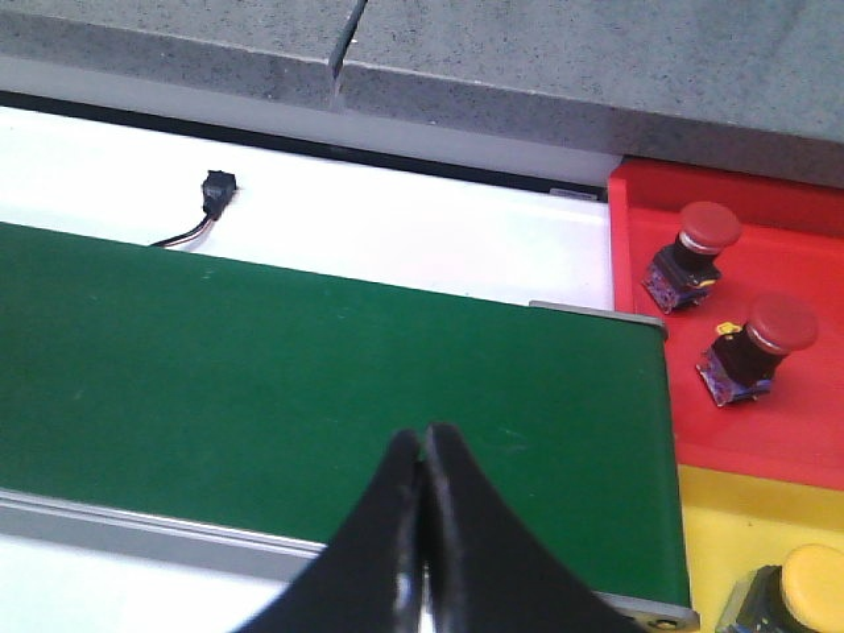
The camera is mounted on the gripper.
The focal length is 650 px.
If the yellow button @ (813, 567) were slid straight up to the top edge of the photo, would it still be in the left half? no
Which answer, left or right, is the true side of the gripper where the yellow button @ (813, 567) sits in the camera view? right
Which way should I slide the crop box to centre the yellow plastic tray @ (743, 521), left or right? right
